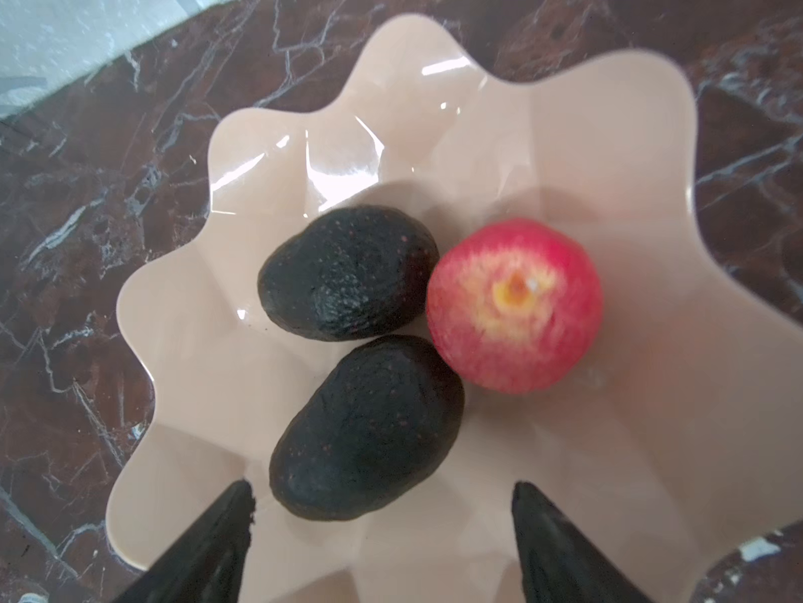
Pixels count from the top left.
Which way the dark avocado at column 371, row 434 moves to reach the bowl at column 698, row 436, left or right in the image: right.
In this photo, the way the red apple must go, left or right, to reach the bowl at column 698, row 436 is right.
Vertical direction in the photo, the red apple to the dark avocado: down.
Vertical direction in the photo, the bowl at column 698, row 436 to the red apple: up.
